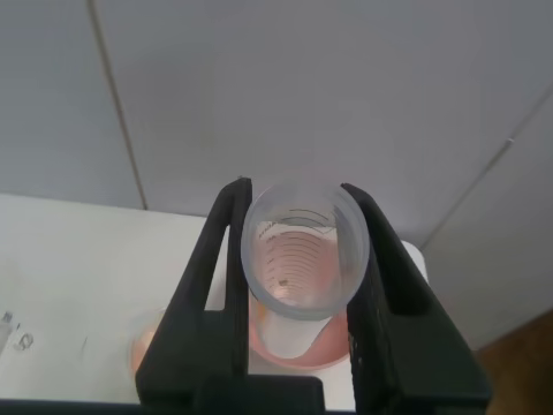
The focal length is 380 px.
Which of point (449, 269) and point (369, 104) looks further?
point (449, 269)

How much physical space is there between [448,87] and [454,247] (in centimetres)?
29.7

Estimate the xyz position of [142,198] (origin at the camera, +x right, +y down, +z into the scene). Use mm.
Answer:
(-180, -12, 494)

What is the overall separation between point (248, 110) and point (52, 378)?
0.340 metres

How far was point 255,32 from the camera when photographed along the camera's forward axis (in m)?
0.305

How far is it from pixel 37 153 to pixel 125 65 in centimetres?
19.0

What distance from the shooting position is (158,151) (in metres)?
0.421

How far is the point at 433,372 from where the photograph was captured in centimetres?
6.7

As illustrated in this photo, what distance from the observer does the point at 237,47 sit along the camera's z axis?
317mm

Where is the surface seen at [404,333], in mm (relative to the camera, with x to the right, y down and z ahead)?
(25, 25, 74)

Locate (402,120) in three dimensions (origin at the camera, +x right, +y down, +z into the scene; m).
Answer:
(0.124, -0.085, 0.373)

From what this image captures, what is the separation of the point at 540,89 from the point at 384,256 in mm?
346

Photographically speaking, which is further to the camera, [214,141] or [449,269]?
[449,269]

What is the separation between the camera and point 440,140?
393 mm

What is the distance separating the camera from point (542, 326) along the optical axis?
1259mm

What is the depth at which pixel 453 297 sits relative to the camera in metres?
0.719

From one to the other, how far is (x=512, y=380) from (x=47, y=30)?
1401mm

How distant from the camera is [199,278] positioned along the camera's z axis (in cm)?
8.4

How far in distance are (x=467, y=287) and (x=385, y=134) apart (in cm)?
43.6

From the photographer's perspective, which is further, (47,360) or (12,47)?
(47,360)

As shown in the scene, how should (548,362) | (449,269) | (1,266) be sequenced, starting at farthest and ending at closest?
(548,362) > (449,269) > (1,266)

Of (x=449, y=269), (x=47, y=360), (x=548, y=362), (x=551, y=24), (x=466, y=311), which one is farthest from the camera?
(x=548, y=362)

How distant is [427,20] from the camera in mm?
294
